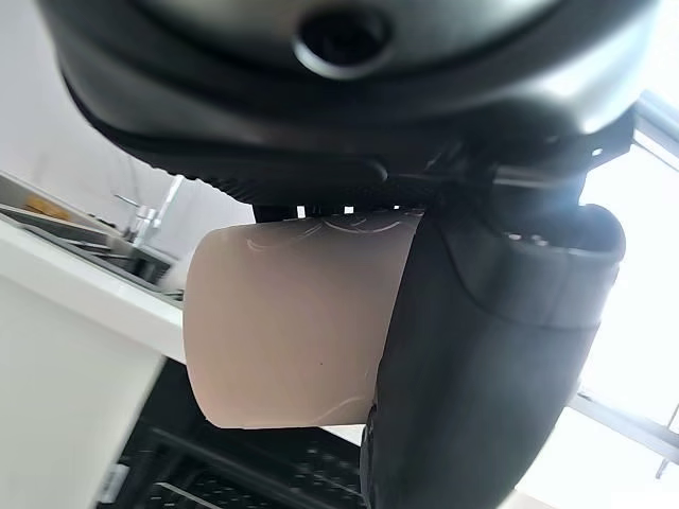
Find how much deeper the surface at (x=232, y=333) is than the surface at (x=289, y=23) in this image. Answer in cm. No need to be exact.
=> 6 cm
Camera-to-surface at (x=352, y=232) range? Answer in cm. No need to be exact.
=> 10 cm
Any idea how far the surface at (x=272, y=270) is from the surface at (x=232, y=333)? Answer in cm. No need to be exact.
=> 2 cm
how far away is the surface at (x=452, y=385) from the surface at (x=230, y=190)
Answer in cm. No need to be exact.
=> 7 cm
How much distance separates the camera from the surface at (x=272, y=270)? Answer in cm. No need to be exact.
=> 10 cm
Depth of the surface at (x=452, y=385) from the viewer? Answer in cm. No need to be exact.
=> 7 cm
